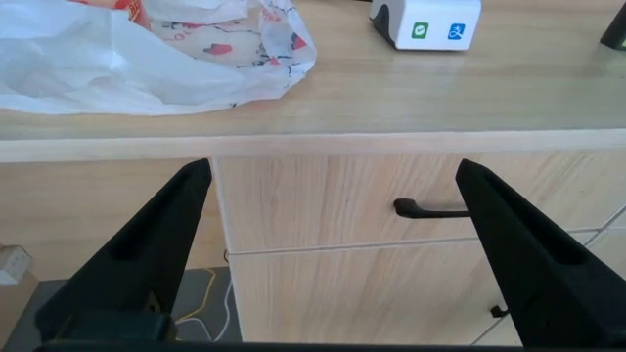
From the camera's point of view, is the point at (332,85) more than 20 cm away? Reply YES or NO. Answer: YES.
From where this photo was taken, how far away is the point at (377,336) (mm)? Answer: 522 mm.
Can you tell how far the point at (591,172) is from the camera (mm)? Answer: 280 mm.
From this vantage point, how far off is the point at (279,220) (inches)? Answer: 11.8 in.
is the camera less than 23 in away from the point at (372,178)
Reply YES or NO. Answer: YES.
